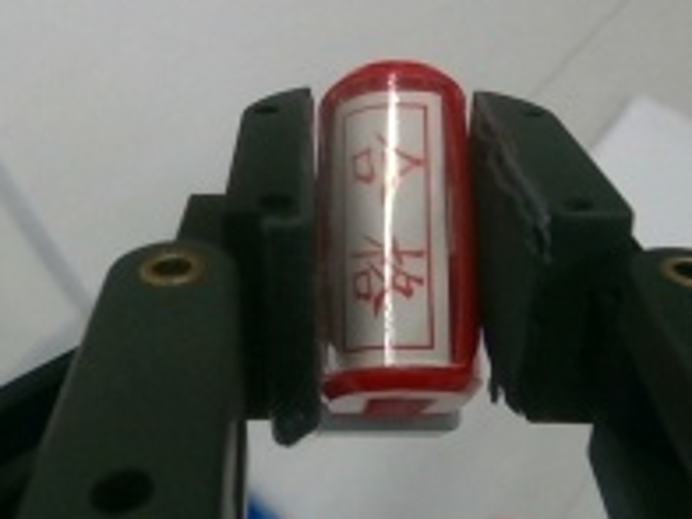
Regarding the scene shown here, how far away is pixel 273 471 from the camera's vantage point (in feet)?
0.718

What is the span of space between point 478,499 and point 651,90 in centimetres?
17.7

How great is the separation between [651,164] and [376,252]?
0.702 feet

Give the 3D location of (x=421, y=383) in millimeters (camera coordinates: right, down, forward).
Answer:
(9, 15, 95)

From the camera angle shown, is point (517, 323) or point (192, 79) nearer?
point (517, 323)

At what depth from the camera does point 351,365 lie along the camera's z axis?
9.6 centimetres

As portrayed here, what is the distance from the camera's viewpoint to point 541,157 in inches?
3.65

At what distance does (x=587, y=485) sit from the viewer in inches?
8.78

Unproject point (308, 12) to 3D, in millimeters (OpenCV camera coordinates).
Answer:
(-15, -100, 307)

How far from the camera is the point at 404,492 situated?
0.718 feet

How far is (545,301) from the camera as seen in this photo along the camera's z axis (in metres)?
0.085

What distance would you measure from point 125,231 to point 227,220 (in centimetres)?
17.8

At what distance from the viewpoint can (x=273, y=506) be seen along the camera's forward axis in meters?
0.214

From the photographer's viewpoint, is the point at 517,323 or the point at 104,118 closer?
the point at 517,323

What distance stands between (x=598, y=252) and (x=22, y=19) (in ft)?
0.909

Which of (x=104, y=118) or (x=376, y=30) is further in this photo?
(x=376, y=30)

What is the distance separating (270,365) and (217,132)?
0.199 meters

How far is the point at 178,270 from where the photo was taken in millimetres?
81

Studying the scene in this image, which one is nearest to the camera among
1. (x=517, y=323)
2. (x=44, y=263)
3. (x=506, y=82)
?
(x=517, y=323)

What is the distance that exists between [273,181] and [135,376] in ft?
0.106

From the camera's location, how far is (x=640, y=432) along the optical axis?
0.078 metres

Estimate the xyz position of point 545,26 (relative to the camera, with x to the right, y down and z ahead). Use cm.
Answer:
(8.2, -9.6, 31.2)

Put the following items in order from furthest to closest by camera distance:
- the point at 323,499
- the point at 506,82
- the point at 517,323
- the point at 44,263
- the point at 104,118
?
the point at 506,82 > the point at 104,118 > the point at 44,263 > the point at 323,499 > the point at 517,323
